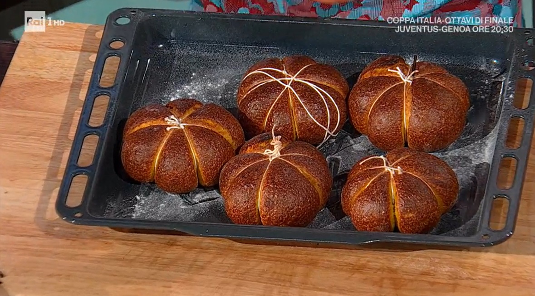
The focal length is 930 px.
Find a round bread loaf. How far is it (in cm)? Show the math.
Position in the image: (179, 143)
Opposite edges: (121, 153), (242, 135)
Size in the image = sqrt((242 - 121)**2 + (153 - 135)**2) = 122 px
Physical size ~ 12.3 cm
Depth = focal length * physical size / size in the image = 930 * 12.3 / 122 = 93.8 cm
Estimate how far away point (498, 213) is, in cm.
88.6
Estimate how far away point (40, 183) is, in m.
0.93
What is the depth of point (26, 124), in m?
0.98
